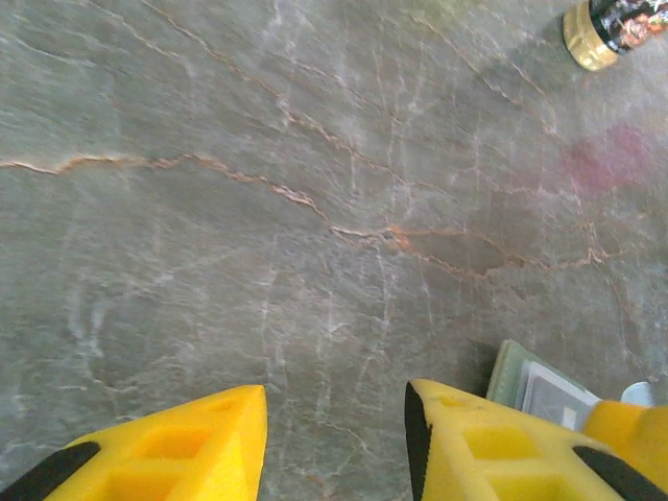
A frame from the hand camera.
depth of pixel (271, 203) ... 13 cm
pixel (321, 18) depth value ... 15 cm
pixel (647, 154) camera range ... 26 cm
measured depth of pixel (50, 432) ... 9 cm
